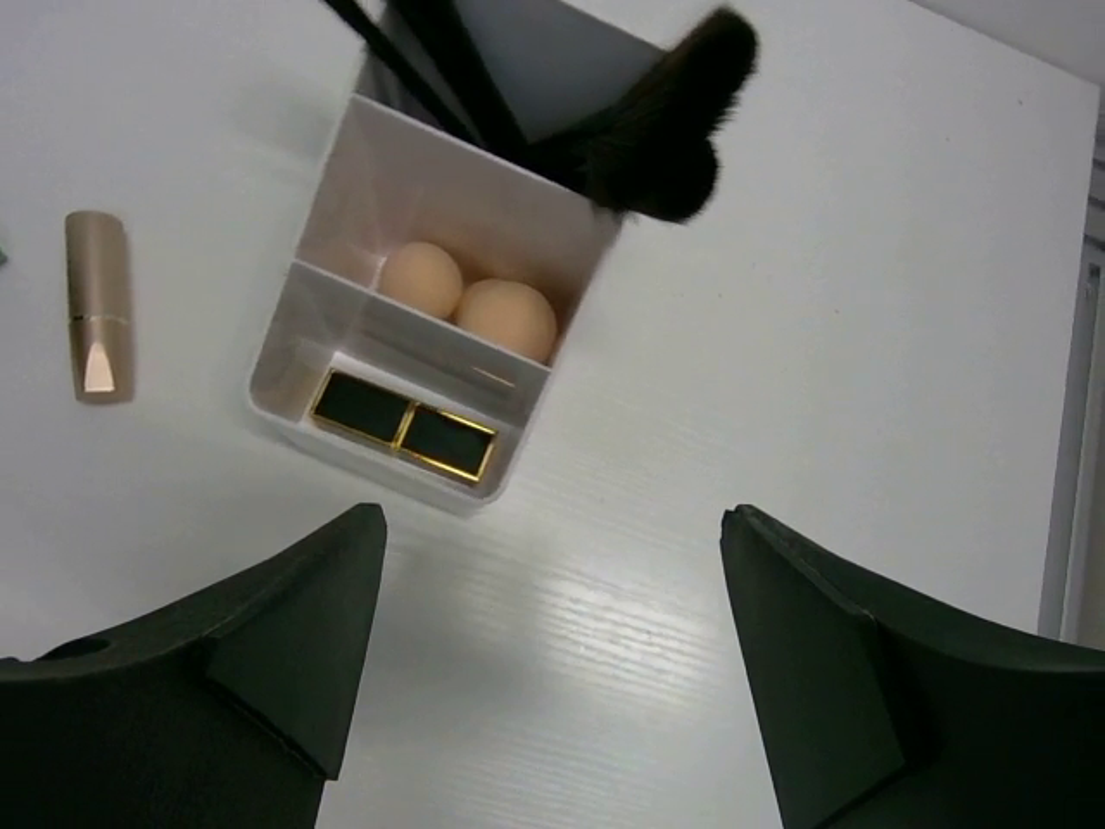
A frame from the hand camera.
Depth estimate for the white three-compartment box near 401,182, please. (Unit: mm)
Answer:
Roughly 243 millimetres.
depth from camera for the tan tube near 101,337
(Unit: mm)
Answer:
Roughly 272 millimetres.
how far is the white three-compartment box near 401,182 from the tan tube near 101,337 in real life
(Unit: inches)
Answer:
Roughly 5.6 inches.
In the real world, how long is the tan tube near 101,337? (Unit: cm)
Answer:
Roughly 8.2 centimetres.
